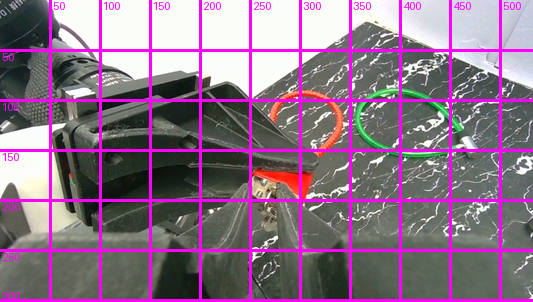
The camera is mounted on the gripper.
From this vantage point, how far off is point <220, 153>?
141 millimetres
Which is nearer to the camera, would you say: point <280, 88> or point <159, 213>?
Point <159, 213>
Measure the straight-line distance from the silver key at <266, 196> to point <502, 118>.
641 millimetres
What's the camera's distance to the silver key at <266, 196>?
154 millimetres
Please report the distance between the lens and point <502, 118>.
559 millimetres
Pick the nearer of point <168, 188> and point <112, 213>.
Point <112, 213>
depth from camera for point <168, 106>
137 millimetres
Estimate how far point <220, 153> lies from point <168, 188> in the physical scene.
40 millimetres
